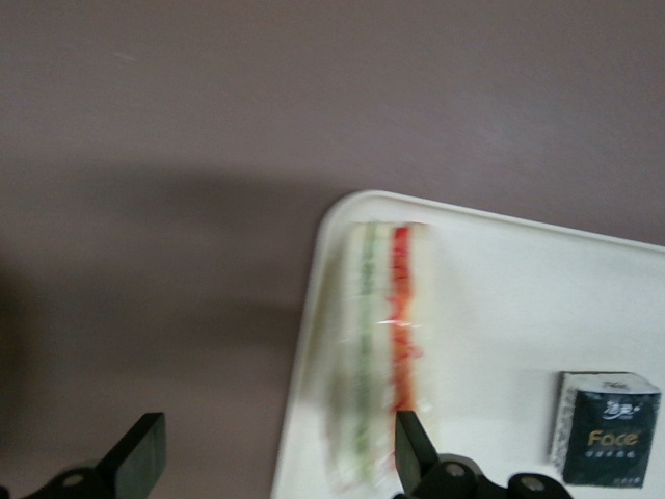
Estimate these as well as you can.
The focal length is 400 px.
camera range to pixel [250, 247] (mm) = 267
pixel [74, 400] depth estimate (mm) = 296
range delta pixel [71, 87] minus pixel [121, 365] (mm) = -38
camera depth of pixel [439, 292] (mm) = 270
